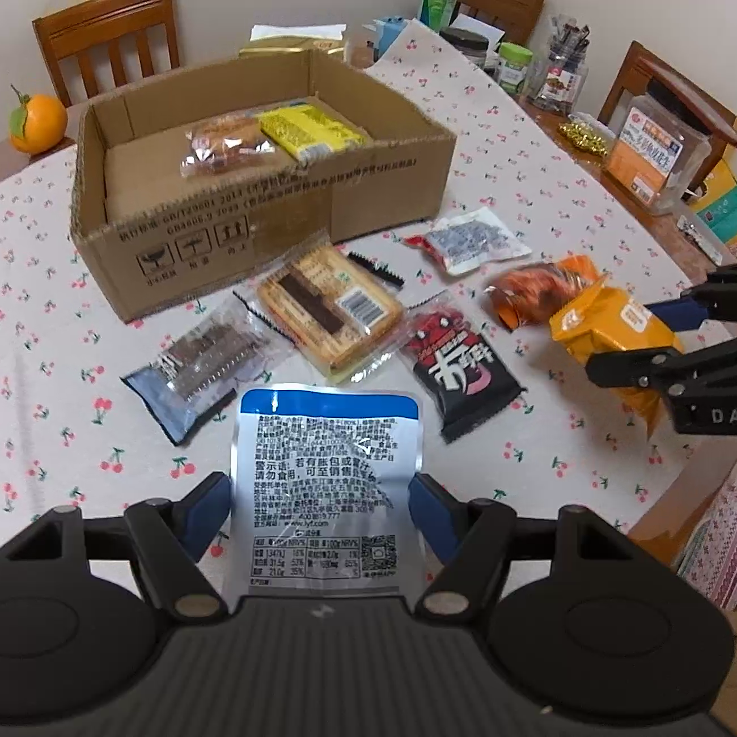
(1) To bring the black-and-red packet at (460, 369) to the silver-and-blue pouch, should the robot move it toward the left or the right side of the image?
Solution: Left.
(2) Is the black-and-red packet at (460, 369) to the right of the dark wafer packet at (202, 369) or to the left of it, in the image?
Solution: Right.
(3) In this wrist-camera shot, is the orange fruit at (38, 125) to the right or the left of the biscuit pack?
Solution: Left.
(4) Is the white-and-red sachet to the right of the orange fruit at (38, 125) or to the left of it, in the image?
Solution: Right.
